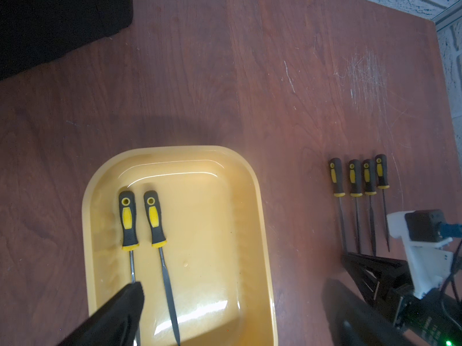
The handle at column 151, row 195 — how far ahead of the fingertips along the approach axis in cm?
13.2

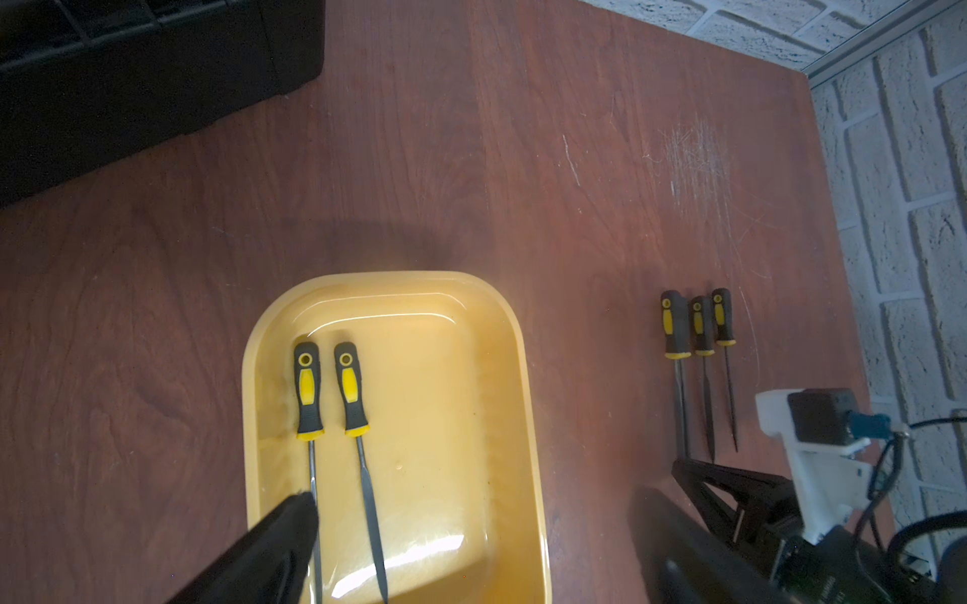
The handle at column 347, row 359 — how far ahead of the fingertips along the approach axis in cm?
14.1

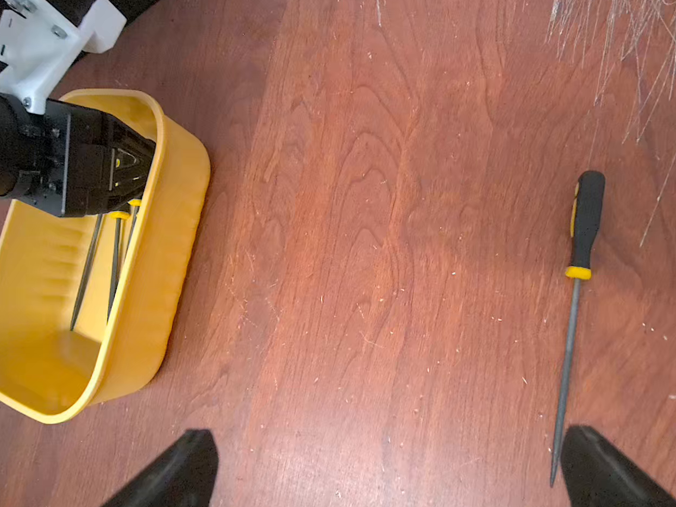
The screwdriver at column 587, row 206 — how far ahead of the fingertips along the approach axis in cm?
14.0

